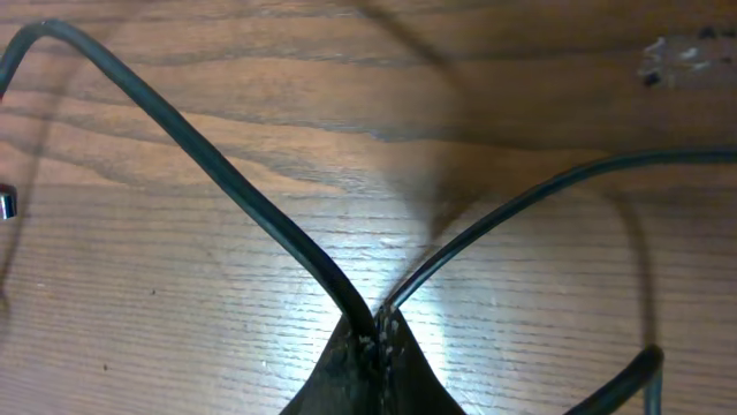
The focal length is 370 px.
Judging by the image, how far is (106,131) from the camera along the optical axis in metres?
0.16

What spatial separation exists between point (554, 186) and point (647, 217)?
1.20 inches

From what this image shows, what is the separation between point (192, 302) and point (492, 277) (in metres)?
0.13

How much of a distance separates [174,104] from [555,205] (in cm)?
15.2

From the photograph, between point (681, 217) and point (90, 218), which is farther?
point (90, 218)

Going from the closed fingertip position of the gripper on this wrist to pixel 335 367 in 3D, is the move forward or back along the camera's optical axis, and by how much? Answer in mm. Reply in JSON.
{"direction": "back", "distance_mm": 25}

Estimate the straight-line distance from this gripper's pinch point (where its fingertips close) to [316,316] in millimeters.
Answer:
64

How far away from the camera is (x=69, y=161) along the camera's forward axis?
0.17 metres

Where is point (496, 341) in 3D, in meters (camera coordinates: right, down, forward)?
(0.049, 0.051, 0.139)

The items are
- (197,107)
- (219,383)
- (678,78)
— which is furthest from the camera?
(219,383)

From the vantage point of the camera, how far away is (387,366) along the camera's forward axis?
0.07m

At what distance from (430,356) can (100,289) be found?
0.519 feet

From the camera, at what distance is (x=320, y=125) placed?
0.14m

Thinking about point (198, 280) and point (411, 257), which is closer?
point (411, 257)

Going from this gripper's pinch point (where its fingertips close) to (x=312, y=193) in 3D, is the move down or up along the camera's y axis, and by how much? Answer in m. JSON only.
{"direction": "up", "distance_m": 0.040}

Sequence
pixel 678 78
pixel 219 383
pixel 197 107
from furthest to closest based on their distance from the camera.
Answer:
1. pixel 219 383
2. pixel 197 107
3. pixel 678 78

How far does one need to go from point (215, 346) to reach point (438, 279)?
0.347 feet

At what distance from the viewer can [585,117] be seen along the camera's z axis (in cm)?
12.0

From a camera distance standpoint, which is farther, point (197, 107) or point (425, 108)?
point (197, 107)

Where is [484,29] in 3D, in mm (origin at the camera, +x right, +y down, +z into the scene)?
(39, -58, 123)

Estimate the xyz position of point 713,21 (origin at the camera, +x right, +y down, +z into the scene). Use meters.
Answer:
(0.102, -0.054, 0.109)

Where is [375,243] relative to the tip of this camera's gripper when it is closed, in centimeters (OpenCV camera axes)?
(0.4, -2.0, 4.9)

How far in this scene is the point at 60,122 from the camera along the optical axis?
6.65 inches

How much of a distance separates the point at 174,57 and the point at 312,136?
0.220 ft

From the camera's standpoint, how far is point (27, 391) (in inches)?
7.99

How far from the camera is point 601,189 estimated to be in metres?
0.12

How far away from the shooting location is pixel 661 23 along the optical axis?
112 mm
